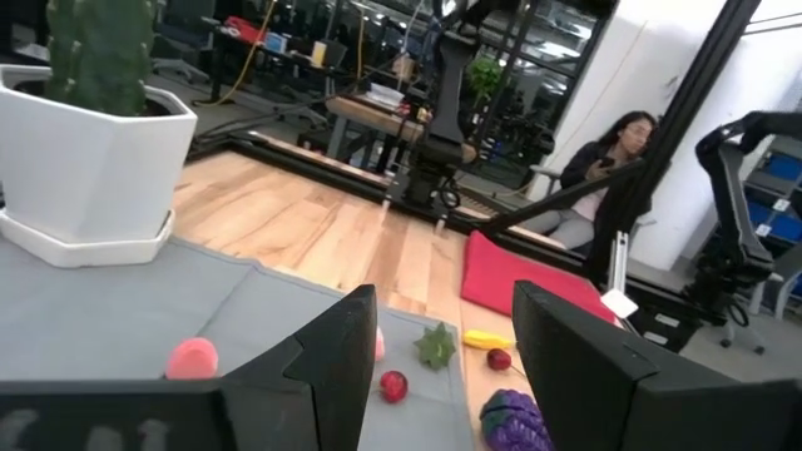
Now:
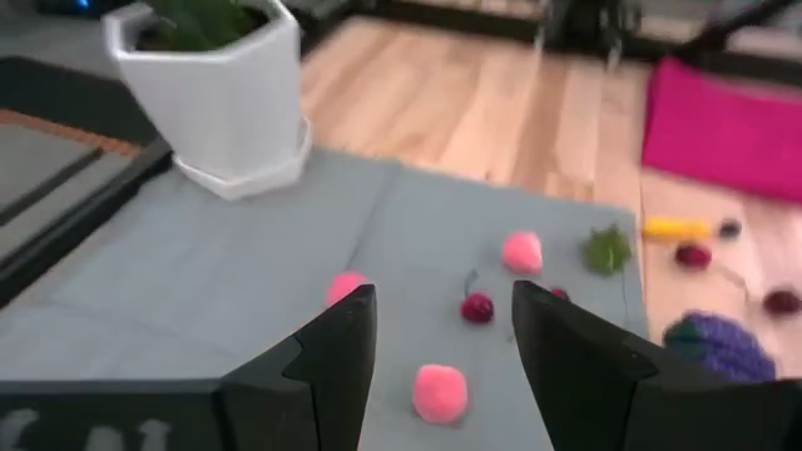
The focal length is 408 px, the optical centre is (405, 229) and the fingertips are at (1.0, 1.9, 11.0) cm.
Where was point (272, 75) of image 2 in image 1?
[160, 157]
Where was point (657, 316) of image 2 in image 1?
[475, 401]
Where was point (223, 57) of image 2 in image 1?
[123, 120]
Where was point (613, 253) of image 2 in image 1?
[441, 347]
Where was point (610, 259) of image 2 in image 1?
[439, 351]
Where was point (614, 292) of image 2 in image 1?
[442, 381]
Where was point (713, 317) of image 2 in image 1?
[513, 391]
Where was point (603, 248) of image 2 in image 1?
[433, 343]
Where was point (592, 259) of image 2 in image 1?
[424, 354]
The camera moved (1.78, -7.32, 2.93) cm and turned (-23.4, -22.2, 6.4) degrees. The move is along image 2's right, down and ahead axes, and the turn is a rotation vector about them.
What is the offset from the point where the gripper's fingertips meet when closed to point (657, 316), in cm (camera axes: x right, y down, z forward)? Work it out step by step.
Same point in image 1: (475, 401)
Lens distortion: small
Without the rotation = (475, 401) rotated by (23.4, 22.2, -6.4) degrees = (658, 217)
Shift in y = 217 - 316 = -99 px
Pixels from centre = 217 - 229 = -12 px
Depth = (focal length * move down - pixels from centre * move ahead) / shift = (408 * (-7.32) - (-12) * 2.93) / (-99) = (-2986.56 - (-35.16)) / (-99) = -2951.4 / (-99) = 29.8 cm
Right of the camera ~ 18.7 cm
Down from the camera ~ 6.4 cm
Offset = (right, down, depth) - fingertips = (18.7, 6.4, 29.8) - (1.0, 1.9, 11.0) = (17.7, 4.5, 18.8) cm
Between the fingers? no
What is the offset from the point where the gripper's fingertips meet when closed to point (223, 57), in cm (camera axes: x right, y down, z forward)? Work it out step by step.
Same point in image 1: (123, 120)
Lens distortion: small
Without the rotation = (123, 120) rotated by (23.4, 22.2, -6.4) degrees = (268, -24)
Shift in y = -24 - 57 = -81 px
Pixels from centre = -24 - 229 = -253 px
Depth = (focal length * move down - pixels from centre * move ahead) / shift = (408 * (-7.32) - (-253) * 2.93) / (-81) = (-2986.56 - (-741.29)) / (-81) = -2245.27 / (-81) = 27.7 cm
Right of the camera ~ -12.5 cm
Down from the camera ~ -11.9 cm
Offset = (right, down, depth) - fingertips = (-12.5, -11.9, 27.7) - (1.0, 1.9, 11.0) = (-13.5, -13.8, 16.7) cm
Between the fingers? no
